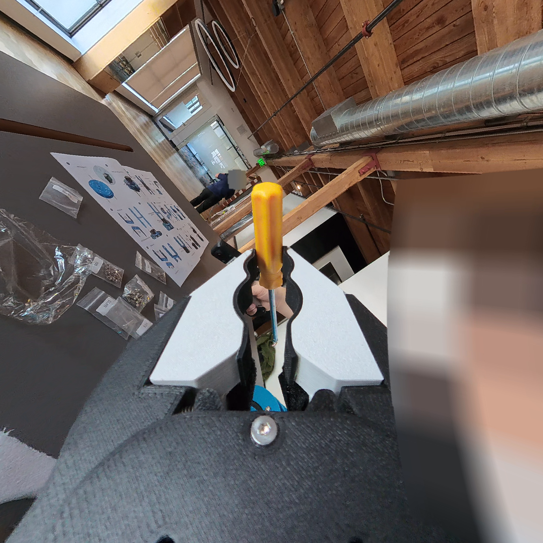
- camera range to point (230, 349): 72 millimeters
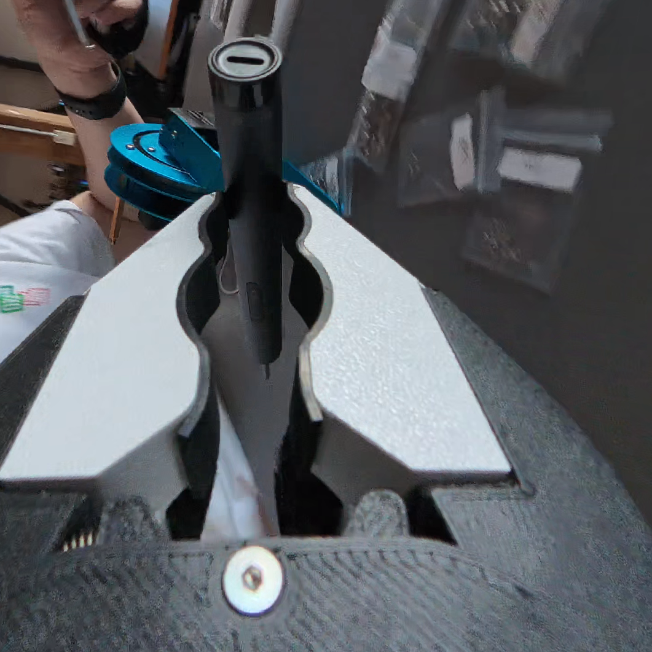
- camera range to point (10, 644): 48 millimeters
